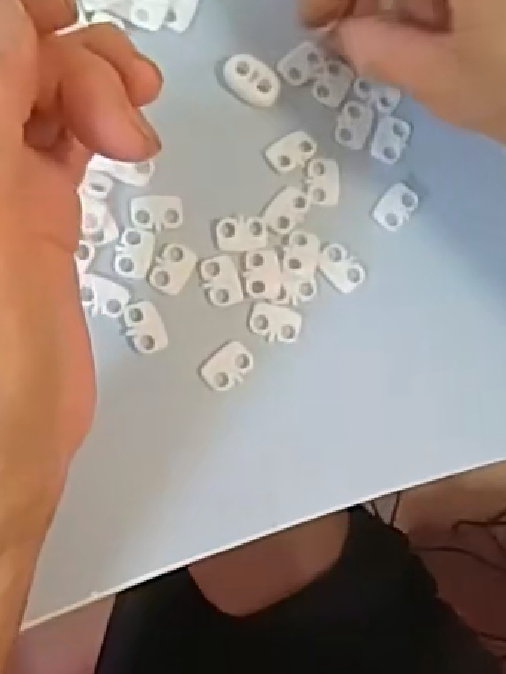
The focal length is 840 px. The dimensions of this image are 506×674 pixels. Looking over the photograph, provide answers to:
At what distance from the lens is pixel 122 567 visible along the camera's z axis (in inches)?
10.81

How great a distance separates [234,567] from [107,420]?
0.194 metres

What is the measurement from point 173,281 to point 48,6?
0.122 m

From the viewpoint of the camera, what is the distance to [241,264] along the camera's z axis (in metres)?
0.301

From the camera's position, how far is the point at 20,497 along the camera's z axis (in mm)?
191

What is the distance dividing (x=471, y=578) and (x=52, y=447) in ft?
2.299

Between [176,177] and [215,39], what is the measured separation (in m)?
0.057

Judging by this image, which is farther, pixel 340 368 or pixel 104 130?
pixel 340 368

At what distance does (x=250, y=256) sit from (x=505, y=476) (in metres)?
0.870

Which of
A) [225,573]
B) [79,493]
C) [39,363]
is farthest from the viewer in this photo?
[225,573]

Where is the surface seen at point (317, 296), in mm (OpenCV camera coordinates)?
(23, -14, 304)

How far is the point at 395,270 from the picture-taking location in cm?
31.3

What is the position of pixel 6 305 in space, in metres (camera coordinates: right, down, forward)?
(-0.050, -0.006, 0.171)

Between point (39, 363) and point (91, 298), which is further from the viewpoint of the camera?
point (91, 298)

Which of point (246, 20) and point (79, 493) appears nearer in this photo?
point (79, 493)

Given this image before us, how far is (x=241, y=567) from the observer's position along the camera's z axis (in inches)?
17.48

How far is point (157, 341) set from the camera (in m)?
0.289

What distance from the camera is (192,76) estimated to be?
31.2 centimetres

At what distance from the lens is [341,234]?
12.23 inches

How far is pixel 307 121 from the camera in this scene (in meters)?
0.316

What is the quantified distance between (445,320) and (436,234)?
3.3 centimetres

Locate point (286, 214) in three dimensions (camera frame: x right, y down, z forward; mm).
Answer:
(12, -44, 308)

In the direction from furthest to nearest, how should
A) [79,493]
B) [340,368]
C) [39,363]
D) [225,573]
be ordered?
[225,573] > [340,368] > [79,493] > [39,363]
